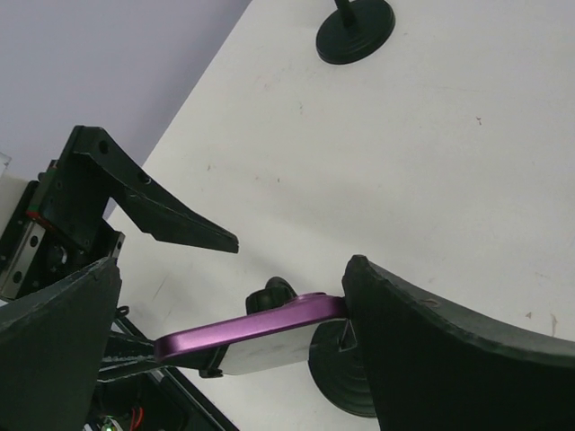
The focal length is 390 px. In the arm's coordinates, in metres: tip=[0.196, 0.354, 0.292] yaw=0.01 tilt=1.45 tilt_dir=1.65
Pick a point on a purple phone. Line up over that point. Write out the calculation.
Purple phone: pixel (260, 341)
Where the gripper would land: (403, 372)
Gap right in the picture ≈ -0.001 m
Gap up in the picture ≈ -0.025 m, after correcting for the viewing angle (in raw pixels, the point is above the landing spot)
Picture right, in the arm's axes = (cos(yaw), sin(yaw)) = (cos(0.01), sin(0.01)) = (1.000, 0.010)
Picture up, in the arm's axes = (-sin(yaw), cos(yaw)) = (-0.010, 1.000)
Move = gap right × picture right + gap up × picture up = -0.001 × (1.000, 0.010) + (-0.025) × (-0.010, 1.000) = (-0.001, -0.025) m
Goal = tip + move = (0.196, 0.354) + (-0.001, -0.025) = (0.195, 0.329) m
Distance to move = √((-0.001)² + (-0.025)²) = 0.025 m
Lined up before moving (within 0.02 m)? 0.025 ≥ 0.02, so no
